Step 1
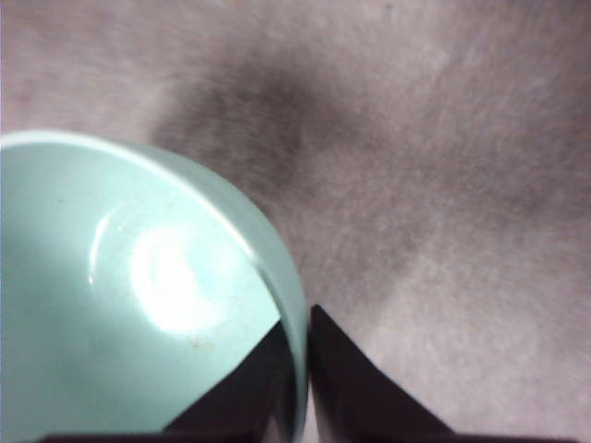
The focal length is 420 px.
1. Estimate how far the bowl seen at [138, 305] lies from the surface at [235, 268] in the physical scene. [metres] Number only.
0.041
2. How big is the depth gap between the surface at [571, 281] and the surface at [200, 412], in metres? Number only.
0.078
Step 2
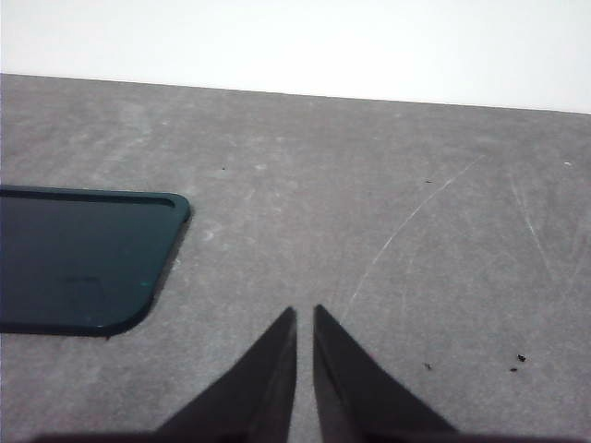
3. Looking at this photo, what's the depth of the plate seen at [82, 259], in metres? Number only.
0.308
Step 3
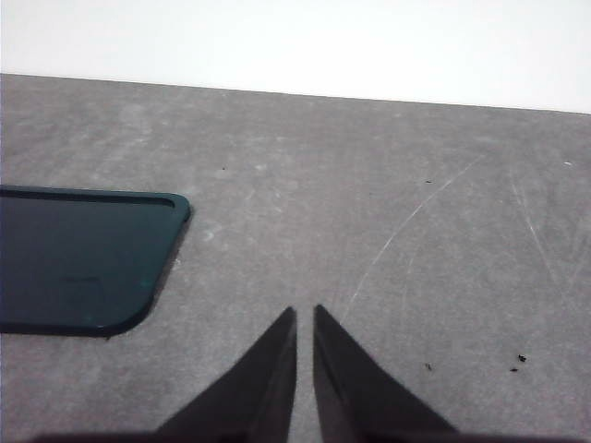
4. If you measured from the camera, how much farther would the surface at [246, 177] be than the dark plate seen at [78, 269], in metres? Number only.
0.142
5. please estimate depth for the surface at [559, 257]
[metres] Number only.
0.360
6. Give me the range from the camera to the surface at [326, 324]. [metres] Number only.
0.108
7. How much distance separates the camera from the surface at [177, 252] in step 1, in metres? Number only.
0.149
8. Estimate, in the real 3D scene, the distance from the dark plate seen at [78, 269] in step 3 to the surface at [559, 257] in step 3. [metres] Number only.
0.386
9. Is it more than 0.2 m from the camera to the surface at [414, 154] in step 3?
yep
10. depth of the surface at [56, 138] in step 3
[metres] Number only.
0.488
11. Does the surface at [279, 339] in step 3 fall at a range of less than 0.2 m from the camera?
yep
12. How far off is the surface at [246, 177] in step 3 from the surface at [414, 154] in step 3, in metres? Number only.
0.219
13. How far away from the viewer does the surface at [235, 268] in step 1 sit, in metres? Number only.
0.146
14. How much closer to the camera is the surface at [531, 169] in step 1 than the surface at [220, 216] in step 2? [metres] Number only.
0.230
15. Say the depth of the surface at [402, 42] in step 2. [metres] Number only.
0.638
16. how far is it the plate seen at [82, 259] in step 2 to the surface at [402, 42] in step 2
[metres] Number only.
0.545
